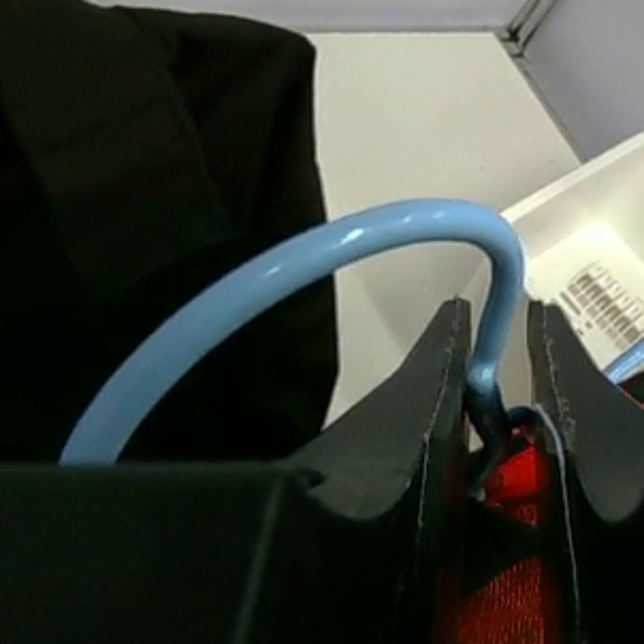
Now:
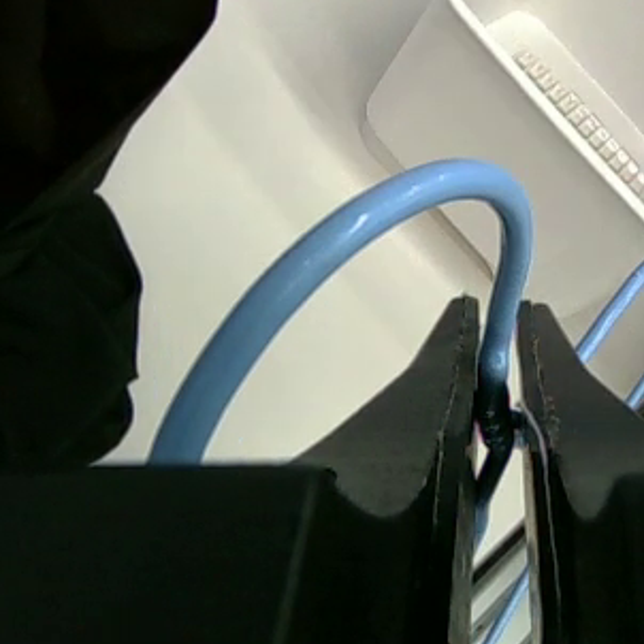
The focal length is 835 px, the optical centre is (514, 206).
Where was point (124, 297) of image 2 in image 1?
hidden
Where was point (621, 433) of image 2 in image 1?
on the gripper
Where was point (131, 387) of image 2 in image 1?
hidden
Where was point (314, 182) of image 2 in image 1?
hidden
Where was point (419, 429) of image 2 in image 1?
on the gripper
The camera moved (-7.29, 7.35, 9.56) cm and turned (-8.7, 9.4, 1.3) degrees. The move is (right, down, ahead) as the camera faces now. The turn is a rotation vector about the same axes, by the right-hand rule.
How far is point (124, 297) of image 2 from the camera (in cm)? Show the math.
Same point in image 1: hidden, so can't triangulate
Depth: about 45.9 cm
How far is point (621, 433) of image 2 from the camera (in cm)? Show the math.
Same point in image 1: it moves with the camera, so can't triangulate
Depth: about 8.4 cm
